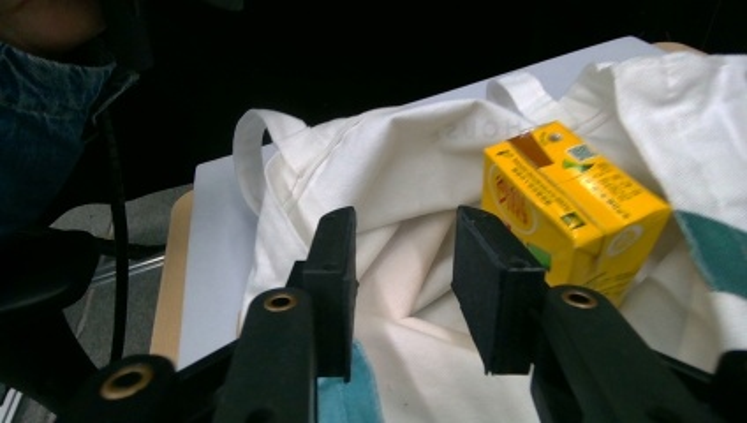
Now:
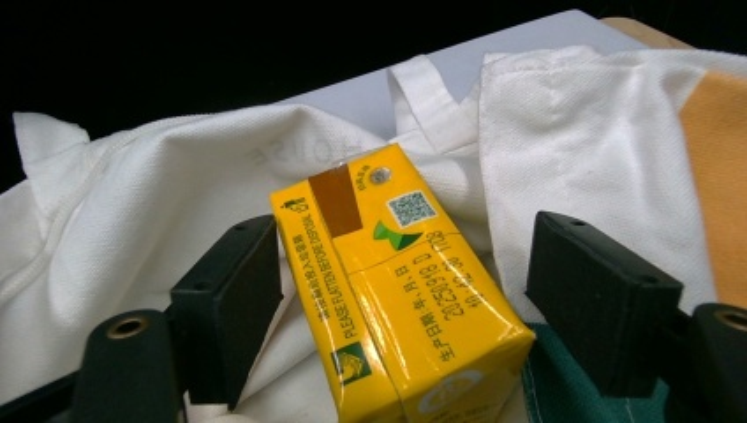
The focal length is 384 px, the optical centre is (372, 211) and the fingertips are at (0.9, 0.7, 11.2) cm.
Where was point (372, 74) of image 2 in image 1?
[471, 86]
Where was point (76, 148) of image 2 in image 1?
[306, 131]
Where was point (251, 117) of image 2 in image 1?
[445, 106]
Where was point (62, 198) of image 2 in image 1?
[308, 161]
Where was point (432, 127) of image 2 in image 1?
[542, 118]
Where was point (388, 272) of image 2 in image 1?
[580, 182]
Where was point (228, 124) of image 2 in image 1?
[430, 110]
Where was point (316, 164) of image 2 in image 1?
[483, 138]
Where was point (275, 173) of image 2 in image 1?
[442, 148]
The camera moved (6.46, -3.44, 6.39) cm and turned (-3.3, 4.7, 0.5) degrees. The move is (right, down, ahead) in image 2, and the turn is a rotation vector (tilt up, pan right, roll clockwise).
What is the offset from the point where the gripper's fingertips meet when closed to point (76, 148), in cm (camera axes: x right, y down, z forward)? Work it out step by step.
Same point in image 1: (306, 131)
Lens distortion: small
Corrected for the turn = (306, 131) rotated by (3.3, -4.7, -0.5) degrees = (271, 107)
Shift in x = 271 - 76 = 195 px
Pixels from centre = 271 - 372 = -101 px
Depth = (focal length · move right - pixels from centre · move ahead) / shift = (384 · 6.46 - (-101) · 6.39) / 195 = (2480.64 - (-645.39)) / 195 = 3126.03 / 195 = 16.0 cm
Right of the camera ≈ -12.5 cm
Down from the camera ≈ -2.6 cm
Offset = (right, down, depth) - fingertips = (-12.5, -2.6, 16.0) - (0.9, 0.7, 11.2) = (-13.4, -3.3, 4.8) cm
Would the fingertips close on that exact spot? no
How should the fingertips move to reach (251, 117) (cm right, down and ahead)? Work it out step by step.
Same point in image 1: (445, 106)
Lens distortion: small
Corrected for the turn = (445, 106) rotated by (3.3, -4.7, -0.5) degrees = (413, 83)
Shift in x = 413 - 251 = 162 px
Pixels from centre = 413 - 372 = 41 px
Depth = (focal length · move right - pixels from centre · move ahead) / shift = (384 · 6.46 - 41 · 6.39) / 162 = (2480.64 - 261.99) / 162 = 2218.65 / 162 = 13.7 cm
Right of the camera = (x - centre x) · depth / focal length = (251 - 372) · 13.7 / 384 = -4.3 cm
Down from the camera = (y - centre y) · depth / focal length = (117 - 211) · 13.7 / 384 = -3.4 cm
Offset = (right, down, depth) - fingertips = (-4.3, -3.4, 13.7) - (0.9, 0.7, 11.2) = (-5.2, -4.1, 2.5) cm
Would the fingertips close on that exact spot? no
